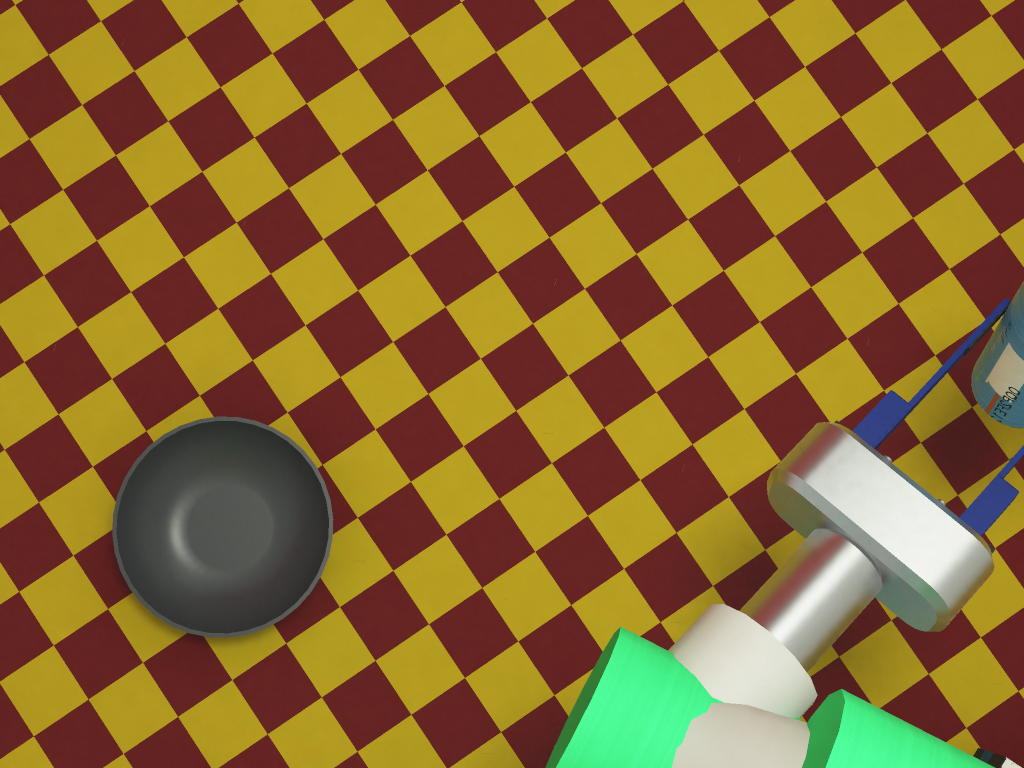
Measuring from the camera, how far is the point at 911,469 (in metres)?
1.310

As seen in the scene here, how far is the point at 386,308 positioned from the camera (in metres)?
1.321

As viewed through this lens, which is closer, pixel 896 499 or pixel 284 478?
pixel 896 499

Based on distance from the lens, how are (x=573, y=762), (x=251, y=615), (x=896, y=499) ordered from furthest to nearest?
(x=251, y=615) > (x=896, y=499) > (x=573, y=762)

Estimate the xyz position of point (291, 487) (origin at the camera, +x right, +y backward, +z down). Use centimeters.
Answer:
(-15.9, -129.5, 7.5)

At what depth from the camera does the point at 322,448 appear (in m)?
1.309

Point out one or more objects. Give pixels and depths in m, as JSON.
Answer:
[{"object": "bowl", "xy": [222, 527], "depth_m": 1.297}]

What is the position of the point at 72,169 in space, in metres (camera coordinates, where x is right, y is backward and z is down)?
(-0.326, -1.331, -0.159)

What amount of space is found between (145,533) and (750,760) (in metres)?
0.617

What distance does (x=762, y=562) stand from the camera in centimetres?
130.1

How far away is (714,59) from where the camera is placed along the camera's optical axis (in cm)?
134.4

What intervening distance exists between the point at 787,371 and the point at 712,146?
177 millimetres

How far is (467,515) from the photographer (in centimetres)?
130.4

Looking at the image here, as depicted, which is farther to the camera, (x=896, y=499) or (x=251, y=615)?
(x=251, y=615)

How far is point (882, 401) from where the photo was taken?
93.3 cm

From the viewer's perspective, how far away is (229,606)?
4.207ft

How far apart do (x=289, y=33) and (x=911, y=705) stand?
0.674 meters

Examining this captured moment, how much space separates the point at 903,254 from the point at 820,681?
32.0 cm
